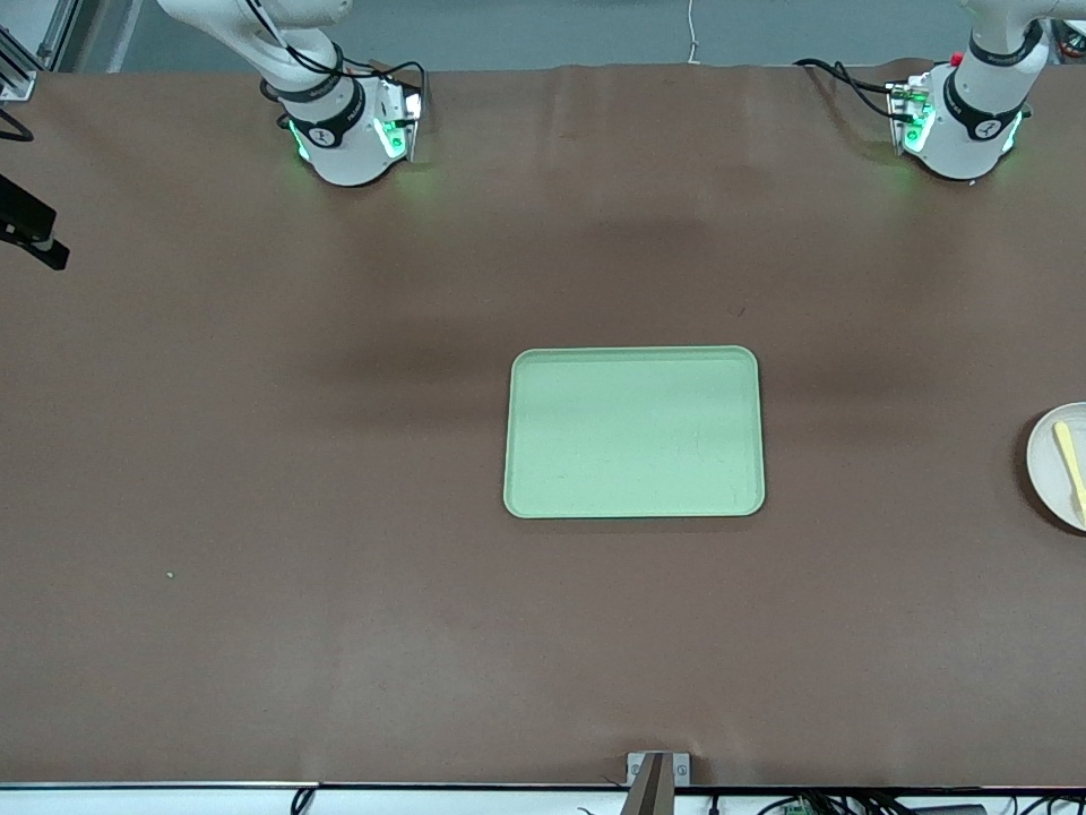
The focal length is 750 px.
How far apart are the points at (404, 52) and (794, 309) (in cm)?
199.0
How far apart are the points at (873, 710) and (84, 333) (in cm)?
134.2
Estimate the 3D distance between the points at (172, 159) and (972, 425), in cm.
143.3
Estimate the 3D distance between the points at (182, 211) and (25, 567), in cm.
61.7
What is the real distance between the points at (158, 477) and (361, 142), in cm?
61.6
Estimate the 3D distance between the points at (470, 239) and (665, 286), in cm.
34.5
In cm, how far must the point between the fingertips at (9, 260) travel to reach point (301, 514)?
54.6
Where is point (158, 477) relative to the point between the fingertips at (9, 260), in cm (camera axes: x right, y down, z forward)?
-19.5, 23.0, 48.8
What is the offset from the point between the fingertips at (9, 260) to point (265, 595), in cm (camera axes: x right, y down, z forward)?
0.0, 39.2, 42.1
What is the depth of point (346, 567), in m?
1.070
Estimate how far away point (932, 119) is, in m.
1.243
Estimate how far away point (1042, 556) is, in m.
1.058
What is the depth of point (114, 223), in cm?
128.6
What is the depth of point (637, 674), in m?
1.012
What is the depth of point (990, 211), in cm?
126.0
